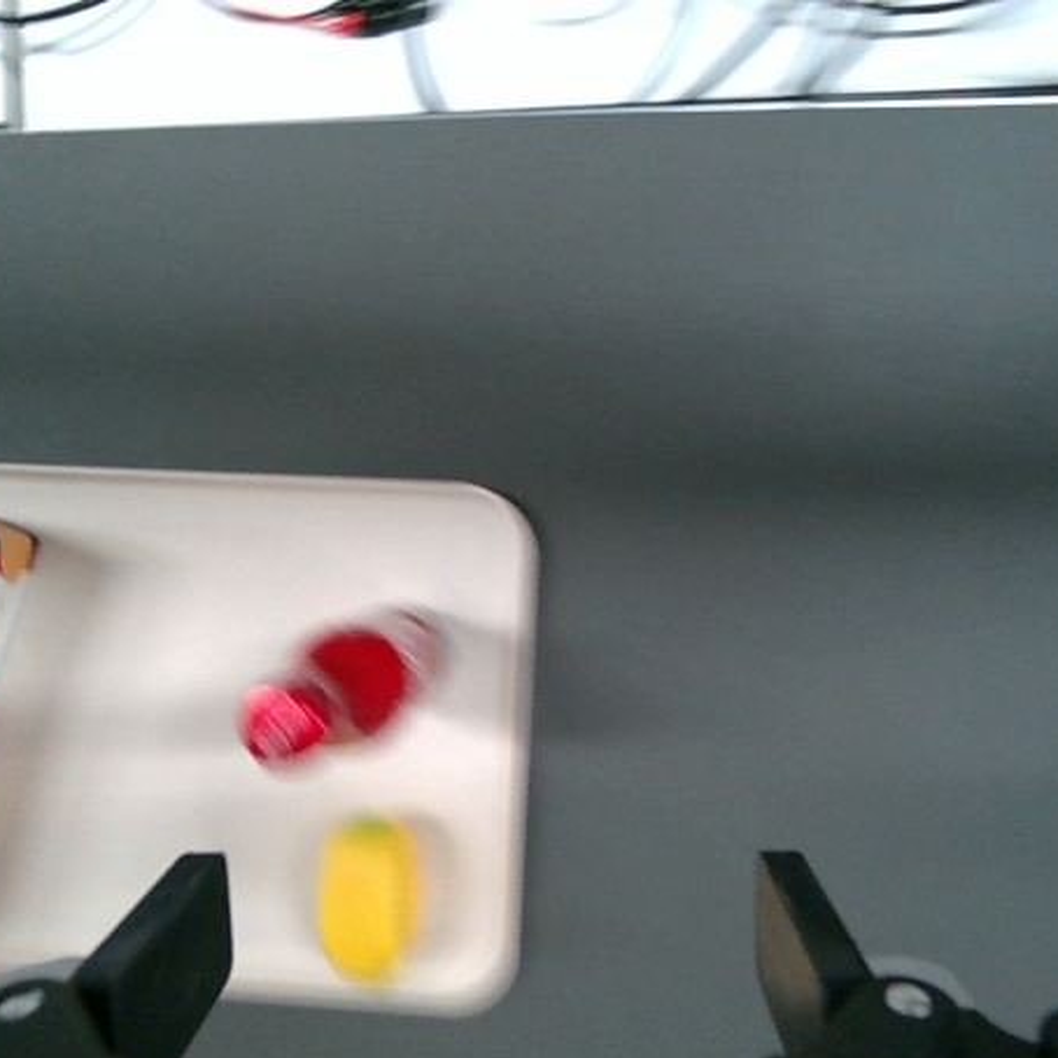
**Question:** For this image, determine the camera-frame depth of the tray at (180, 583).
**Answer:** 47.1cm, roughly.

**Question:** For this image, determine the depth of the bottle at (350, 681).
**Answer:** 37.6cm, roughly.

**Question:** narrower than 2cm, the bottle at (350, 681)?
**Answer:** No.

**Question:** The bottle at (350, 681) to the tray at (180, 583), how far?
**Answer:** Somewhere around 15.1cm.

